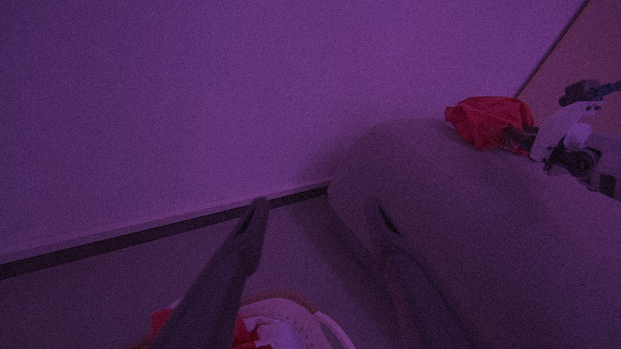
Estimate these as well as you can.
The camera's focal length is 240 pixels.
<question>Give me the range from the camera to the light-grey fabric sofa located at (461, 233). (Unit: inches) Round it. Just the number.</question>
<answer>15</answer>
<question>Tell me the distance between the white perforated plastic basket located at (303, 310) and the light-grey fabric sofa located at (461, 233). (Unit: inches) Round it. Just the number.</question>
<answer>11</answer>
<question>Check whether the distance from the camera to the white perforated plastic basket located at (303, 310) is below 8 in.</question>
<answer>no</answer>
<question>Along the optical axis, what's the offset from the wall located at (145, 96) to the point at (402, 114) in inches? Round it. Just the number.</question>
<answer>17</answer>
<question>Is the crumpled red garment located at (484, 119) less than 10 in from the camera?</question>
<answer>no</answer>
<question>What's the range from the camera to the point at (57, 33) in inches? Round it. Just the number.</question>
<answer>9</answer>
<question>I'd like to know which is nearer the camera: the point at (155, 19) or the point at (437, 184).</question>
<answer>point at (155, 19)</answer>
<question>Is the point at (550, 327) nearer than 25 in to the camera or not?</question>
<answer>yes</answer>
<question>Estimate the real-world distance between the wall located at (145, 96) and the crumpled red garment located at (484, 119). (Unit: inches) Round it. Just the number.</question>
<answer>22</answer>
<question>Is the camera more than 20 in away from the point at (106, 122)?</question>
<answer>no</answer>
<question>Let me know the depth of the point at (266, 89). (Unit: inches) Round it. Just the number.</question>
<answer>17</answer>
